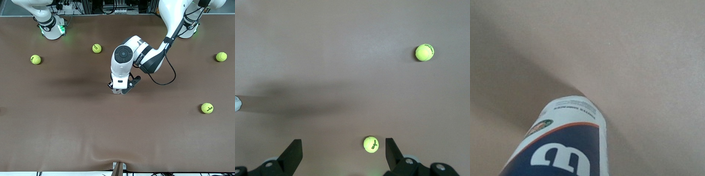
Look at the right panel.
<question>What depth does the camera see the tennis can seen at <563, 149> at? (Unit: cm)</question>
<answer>15.6 cm</answer>
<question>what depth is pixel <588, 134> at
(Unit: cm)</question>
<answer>19.8 cm</answer>
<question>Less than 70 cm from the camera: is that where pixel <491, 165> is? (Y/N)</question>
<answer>Y</answer>
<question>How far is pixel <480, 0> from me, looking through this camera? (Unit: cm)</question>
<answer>30.5 cm</answer>
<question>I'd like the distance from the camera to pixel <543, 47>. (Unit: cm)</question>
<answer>31.6 cm</answer>
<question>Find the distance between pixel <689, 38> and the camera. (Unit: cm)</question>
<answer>31.2 cm</answer>
